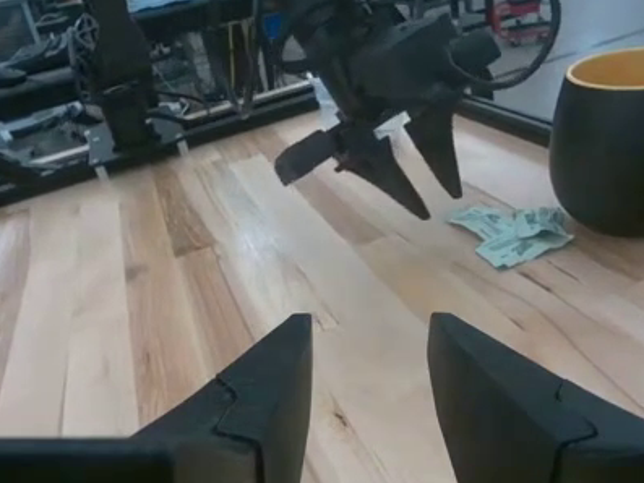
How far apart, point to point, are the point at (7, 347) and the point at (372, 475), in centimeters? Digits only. 30.0
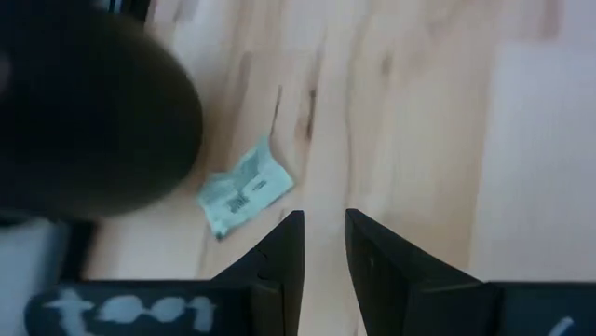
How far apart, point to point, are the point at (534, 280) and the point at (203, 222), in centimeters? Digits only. 15.3
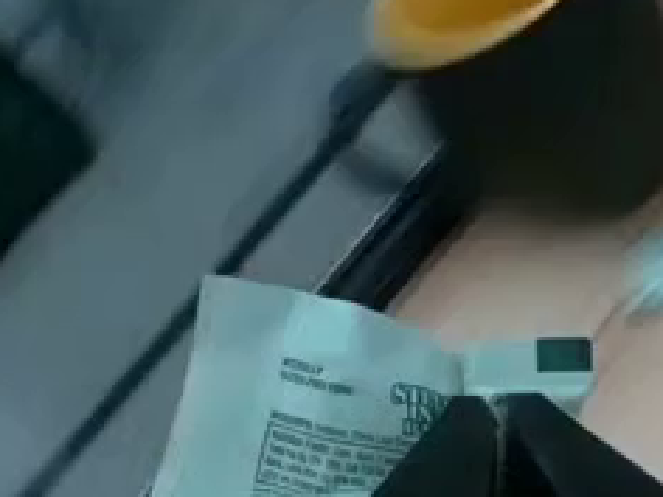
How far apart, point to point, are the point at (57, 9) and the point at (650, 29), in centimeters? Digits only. 283.0
